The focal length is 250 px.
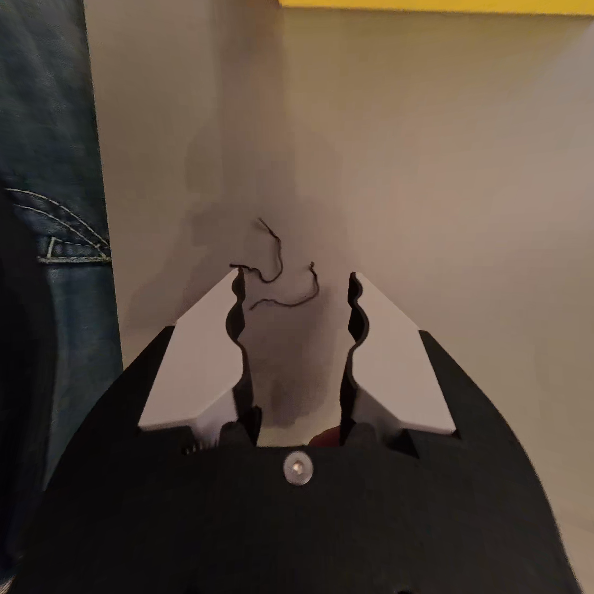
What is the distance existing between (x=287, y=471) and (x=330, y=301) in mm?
128

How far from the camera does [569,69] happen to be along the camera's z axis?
0.20 meters

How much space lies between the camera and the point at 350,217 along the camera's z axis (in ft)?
0.58

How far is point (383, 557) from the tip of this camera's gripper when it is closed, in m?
0.13

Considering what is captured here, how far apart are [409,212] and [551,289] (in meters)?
0.13

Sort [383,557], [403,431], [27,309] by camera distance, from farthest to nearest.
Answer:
[27,309], [403,431], [383,557]

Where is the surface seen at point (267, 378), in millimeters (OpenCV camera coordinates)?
(-19, 54, 165)

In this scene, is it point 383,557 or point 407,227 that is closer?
point 383,557

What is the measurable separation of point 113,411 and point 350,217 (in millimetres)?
164

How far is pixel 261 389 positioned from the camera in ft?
0.54

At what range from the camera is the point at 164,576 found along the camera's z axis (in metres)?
0.04

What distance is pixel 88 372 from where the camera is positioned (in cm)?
17.6

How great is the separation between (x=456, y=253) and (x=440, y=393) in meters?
0.15

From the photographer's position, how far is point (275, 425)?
0.16m

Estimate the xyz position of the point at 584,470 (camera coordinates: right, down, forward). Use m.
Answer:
(0.219, 0.132, 0.190)

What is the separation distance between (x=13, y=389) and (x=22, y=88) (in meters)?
0.19

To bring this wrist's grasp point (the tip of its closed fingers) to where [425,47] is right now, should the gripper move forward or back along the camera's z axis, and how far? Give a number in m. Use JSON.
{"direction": "forward", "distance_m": 0.034}

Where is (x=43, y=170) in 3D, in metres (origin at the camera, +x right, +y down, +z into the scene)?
(-0.165, -0.082, 0.162)

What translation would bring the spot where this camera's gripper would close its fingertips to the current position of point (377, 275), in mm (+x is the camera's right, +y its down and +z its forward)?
(57, -1, 24)

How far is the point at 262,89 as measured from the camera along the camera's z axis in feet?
0.56

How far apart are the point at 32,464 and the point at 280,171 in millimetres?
253

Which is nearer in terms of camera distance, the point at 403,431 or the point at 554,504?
the point at 403,431

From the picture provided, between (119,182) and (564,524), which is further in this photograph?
(564,524)

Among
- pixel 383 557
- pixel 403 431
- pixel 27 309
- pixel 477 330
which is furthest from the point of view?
pixel 477 330

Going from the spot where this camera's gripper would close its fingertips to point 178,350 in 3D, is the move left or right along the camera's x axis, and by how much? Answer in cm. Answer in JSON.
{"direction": "left", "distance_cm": 3.9}

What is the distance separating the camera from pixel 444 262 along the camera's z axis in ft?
0.60

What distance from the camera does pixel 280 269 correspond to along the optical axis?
16.9 centimetres
